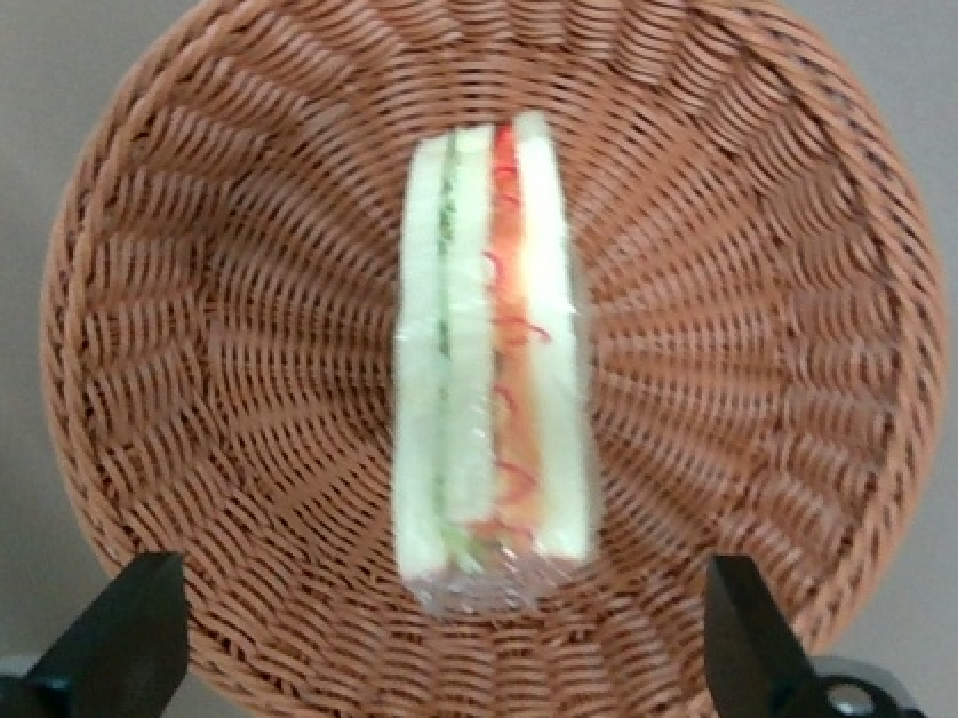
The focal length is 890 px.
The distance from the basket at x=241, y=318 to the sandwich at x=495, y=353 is 12.8 cm.
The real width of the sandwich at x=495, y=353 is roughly 5.4 cm.
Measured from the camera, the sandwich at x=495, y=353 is 24.2 cm away.
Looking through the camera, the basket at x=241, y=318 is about 32.7 cm away.
